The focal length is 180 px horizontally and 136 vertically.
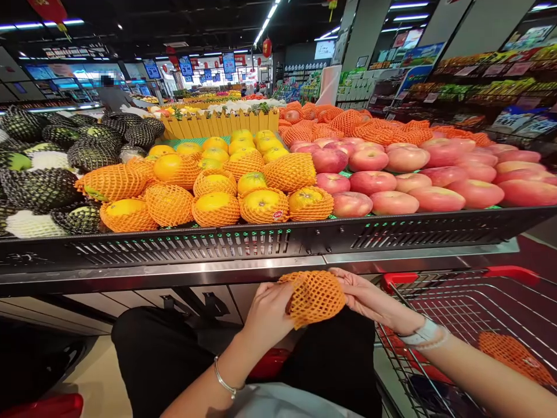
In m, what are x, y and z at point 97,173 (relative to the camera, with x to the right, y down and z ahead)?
(-0.314, -0.083, 0.270)

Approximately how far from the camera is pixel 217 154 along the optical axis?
473 mm

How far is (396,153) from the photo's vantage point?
1.661 ft

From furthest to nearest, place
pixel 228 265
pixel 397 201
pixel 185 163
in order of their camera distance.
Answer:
pixel 228 265 → pixel 397 201 → pixel 185 163

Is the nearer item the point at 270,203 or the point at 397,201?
the point at 270,203

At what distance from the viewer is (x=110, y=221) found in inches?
10.43

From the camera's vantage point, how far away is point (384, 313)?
0.31 metres

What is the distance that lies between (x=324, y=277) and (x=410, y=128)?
75.9 centimetres

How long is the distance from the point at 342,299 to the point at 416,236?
263mm

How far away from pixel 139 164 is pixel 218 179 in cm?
18.8

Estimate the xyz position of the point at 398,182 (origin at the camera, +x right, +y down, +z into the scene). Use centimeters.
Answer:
(26.6, -7.8, 47.2)

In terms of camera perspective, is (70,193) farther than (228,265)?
No

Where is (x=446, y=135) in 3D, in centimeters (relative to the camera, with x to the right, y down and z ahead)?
(54.0, -32.0, 71.5)

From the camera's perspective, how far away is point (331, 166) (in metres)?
0.46

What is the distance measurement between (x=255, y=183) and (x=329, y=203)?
0.14 metres

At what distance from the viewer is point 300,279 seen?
0.28 m

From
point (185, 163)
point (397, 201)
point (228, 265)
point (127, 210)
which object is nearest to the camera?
point (127, 210)

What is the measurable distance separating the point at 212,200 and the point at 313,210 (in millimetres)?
172

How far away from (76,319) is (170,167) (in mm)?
1018

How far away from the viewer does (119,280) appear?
3.044 feet

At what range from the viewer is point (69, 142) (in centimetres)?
38.8

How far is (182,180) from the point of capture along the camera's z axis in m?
0.34
